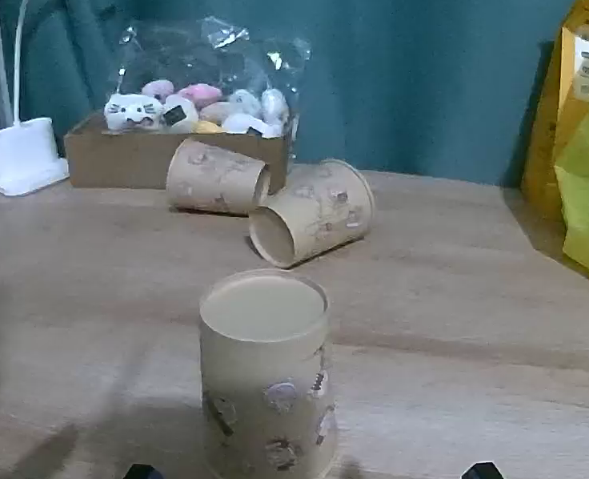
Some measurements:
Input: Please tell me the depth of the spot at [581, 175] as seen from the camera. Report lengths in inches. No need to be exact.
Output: 15 inches
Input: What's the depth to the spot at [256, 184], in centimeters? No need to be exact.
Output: 44 centimeters
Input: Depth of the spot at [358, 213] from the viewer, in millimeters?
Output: 389 millimeters
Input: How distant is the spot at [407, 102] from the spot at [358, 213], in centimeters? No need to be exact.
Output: 24 centimeters
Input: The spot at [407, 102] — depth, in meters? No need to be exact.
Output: 0.56 meters
